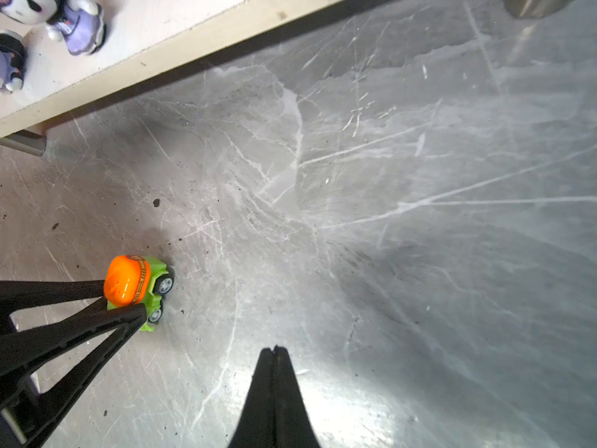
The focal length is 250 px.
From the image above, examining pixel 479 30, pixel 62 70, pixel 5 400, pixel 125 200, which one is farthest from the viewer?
pixel 125 200

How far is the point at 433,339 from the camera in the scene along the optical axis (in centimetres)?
12.2

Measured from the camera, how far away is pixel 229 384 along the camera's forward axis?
0.154 metres

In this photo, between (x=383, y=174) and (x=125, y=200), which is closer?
(x=383, y=174)

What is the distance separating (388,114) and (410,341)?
108 millimetres

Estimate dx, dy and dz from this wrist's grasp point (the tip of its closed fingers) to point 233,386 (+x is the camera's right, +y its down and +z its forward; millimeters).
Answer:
(-30, 45, 58)

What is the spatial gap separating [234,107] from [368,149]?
0.101m

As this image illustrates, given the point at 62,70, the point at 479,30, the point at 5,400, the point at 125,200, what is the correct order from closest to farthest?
the point at 5,400 → the point at 479,30 → the point at 62,70 → the point at 125,200

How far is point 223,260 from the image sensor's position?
166 mm

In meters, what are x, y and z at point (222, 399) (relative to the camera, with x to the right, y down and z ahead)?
(-0.048, 0.102, 0.155)

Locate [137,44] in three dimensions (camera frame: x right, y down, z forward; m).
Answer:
(-0.087, -0.090, 0.124)

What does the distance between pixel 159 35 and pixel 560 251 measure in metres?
0.200

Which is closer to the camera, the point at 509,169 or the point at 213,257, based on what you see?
the point at 509,169

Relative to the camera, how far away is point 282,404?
6.8 centimetres

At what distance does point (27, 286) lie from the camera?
130mm

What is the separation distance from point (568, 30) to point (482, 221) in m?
0.085

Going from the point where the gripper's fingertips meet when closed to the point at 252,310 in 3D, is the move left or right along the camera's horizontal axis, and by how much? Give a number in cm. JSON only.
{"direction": "left", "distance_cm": 1.8}

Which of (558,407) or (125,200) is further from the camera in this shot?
(125,200)

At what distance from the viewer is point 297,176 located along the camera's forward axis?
0.155 meters

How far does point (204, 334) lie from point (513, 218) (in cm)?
17.7

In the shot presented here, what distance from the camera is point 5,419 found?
10.0cm

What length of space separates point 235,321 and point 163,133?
157 mm

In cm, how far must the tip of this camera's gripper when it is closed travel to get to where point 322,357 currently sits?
5.2

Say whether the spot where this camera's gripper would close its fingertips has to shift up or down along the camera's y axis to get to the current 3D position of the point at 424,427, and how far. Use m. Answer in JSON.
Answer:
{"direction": "down", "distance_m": 0.036}

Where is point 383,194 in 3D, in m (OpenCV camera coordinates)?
(0.043, -0.015, 0.137)

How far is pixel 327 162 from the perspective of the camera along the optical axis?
149 mm

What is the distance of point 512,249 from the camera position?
4.59 inches
